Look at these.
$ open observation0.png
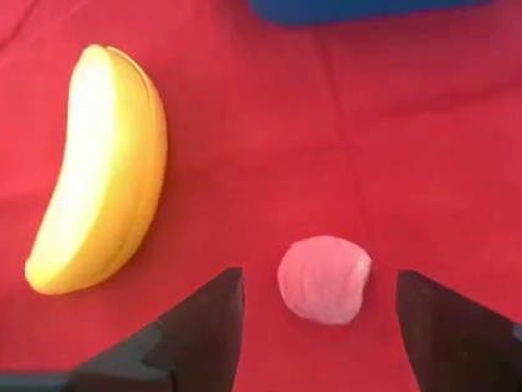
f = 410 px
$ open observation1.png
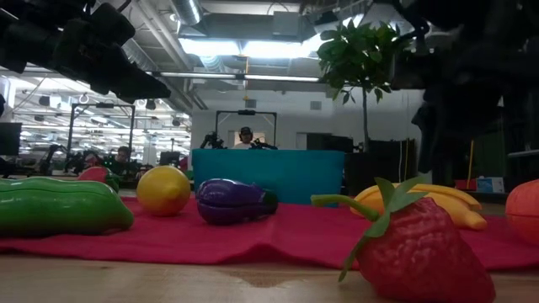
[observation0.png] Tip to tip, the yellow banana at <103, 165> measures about 8.4 cm.
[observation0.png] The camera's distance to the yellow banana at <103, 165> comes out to 13.3 cm.
